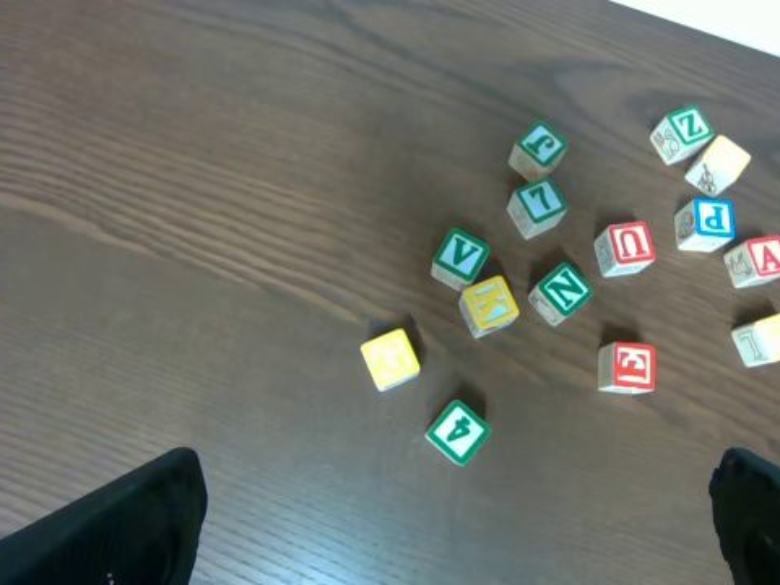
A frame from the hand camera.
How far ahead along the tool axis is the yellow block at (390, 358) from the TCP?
Roughly 215 mm.
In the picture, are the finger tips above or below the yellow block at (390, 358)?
Below.
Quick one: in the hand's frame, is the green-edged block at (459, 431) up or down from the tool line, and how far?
Down: 151 mm.
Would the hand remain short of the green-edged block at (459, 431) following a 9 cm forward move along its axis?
Yes.
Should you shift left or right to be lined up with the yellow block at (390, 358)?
Left.
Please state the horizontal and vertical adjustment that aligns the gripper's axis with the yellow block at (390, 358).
Left: 40 mm and down: 114 mm.
